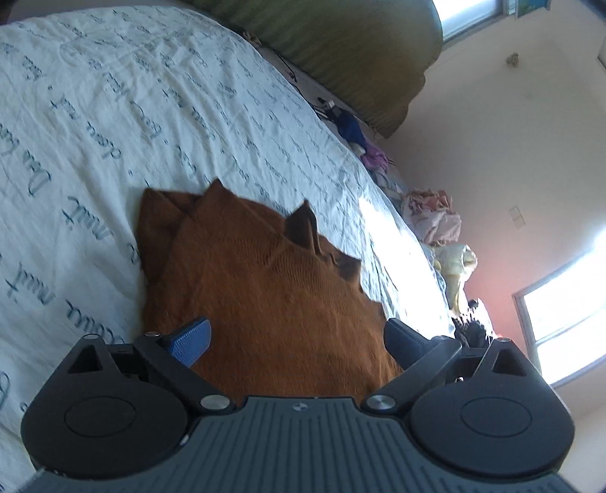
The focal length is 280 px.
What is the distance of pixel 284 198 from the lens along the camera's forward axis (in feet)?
1.329

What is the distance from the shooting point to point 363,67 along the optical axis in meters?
1.250

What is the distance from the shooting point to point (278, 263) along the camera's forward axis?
32.4 centimetres

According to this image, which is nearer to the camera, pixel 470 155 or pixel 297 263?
pixel 297 263

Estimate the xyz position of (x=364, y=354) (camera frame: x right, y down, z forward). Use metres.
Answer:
(0.091, 0.137, 0.365)

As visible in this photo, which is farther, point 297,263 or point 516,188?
point 516,188

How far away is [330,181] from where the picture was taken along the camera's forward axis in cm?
57.2

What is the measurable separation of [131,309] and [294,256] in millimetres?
215

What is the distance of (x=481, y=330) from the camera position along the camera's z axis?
1.056m

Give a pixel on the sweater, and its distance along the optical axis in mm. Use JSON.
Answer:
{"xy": [265, 273], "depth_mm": 298}

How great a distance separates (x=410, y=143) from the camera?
2.202 m

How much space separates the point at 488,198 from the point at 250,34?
2.101m

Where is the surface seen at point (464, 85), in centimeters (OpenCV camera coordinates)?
(146.3, -147.7, 182.9)

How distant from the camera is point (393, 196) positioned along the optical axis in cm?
132.8

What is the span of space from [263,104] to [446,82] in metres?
2.092

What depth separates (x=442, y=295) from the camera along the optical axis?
84.2 cm

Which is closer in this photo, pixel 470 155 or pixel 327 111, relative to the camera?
pixel 327 111

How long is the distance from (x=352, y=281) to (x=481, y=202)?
213.9 cm
